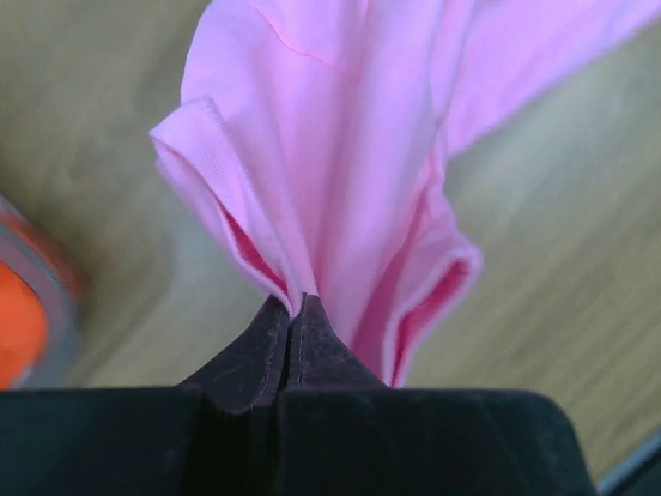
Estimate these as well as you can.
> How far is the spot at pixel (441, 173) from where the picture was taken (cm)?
About 26.7 cm from the camera.
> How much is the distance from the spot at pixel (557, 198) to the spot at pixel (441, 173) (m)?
Close to 0.082 m.
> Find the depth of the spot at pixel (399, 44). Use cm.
Roughly 23.8 cm from the viewpoint.
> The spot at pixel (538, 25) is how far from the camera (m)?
0.254 m, roughly.
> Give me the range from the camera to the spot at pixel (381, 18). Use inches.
Roughly 9.4 in from the viewpoint.
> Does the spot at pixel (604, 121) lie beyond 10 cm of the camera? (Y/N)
Y
